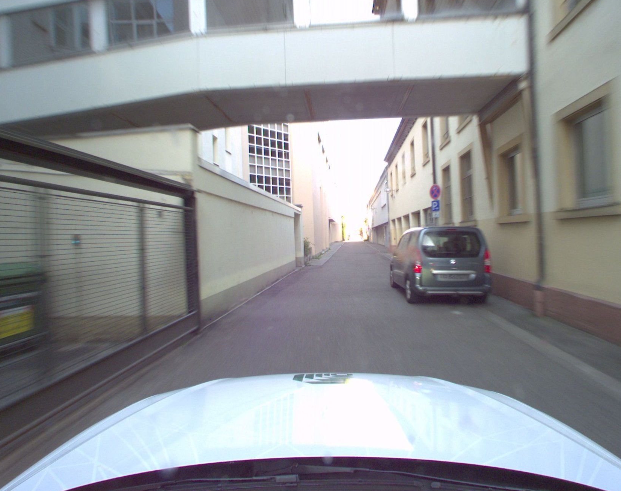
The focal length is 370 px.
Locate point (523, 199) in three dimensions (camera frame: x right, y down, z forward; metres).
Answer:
(4.30, -0.92, 7.22)

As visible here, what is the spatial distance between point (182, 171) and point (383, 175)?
106ft

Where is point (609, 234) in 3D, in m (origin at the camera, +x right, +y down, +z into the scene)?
(4.07, -0.15, 4.88)

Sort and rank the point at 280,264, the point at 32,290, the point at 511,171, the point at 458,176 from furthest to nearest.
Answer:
the point at 280,264 → the point at 458,176 → the point at 511,171 → the point at 32,290

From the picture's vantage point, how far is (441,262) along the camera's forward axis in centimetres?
797

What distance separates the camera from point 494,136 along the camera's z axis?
28.4 feet

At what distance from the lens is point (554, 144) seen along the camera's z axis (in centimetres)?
598

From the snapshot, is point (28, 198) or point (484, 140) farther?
point (484, 140)

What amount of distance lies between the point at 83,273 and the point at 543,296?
823 centimetres

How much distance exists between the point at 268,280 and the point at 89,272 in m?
5.64

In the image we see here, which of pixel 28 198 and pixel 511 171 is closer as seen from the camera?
pixel 28 198

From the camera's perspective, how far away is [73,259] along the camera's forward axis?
6.51m

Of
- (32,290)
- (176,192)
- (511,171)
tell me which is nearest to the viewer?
(176,192)

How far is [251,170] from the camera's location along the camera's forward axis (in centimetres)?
2250

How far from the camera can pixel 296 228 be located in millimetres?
18889

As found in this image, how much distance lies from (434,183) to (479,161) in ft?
13.4

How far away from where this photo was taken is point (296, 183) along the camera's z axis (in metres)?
24.7

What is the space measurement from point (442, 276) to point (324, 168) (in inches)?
1249

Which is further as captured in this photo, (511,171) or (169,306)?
(511,171)

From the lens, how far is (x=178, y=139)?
6.22 metres

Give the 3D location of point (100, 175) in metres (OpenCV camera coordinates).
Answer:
(-2.20, -0.73, 3.86)

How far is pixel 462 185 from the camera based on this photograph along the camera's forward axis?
11356 mm

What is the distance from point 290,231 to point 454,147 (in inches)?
287
